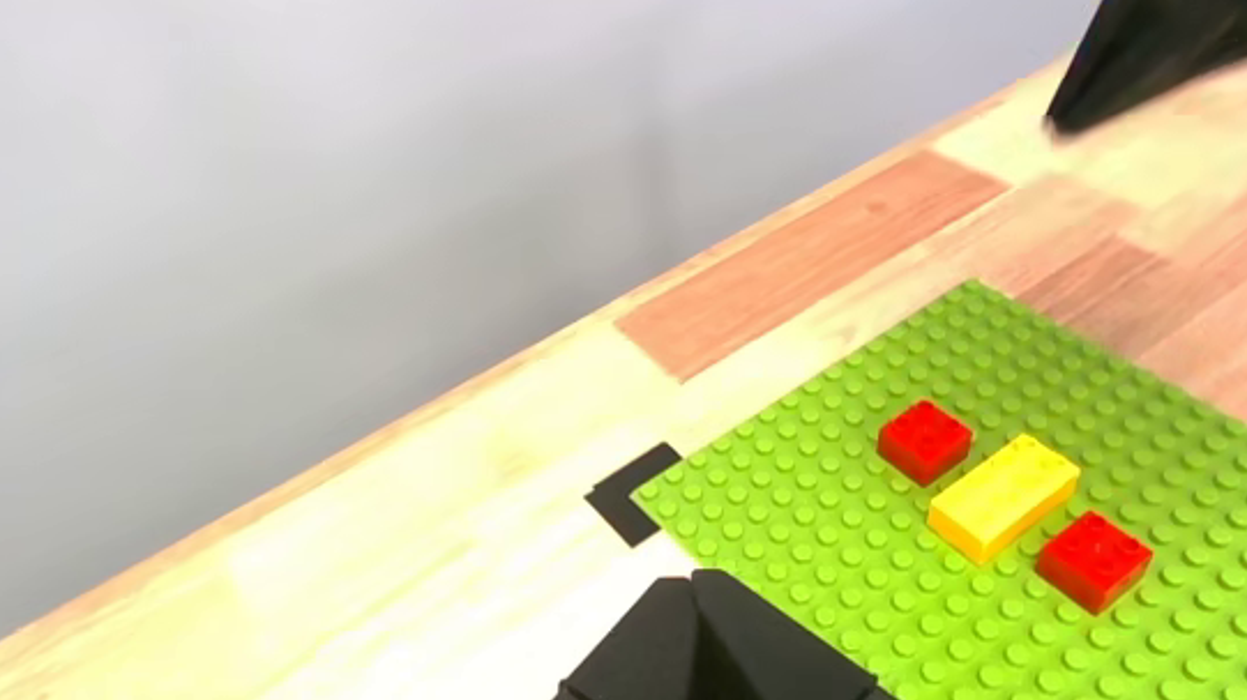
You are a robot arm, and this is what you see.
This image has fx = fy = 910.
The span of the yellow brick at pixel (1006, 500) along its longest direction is 0.070m.
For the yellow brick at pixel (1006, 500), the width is 0.036m.
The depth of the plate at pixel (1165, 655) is 0.372m.
